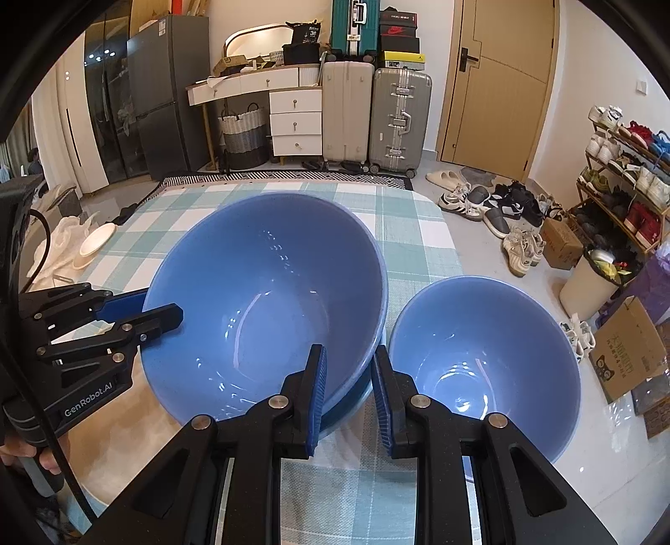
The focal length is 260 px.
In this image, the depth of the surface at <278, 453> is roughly 64 millimeters.
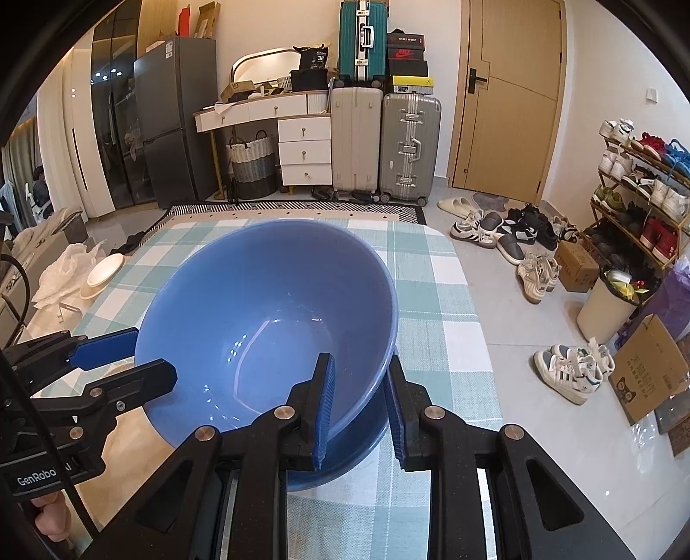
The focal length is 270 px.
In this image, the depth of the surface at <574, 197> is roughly 1666 millimeters.
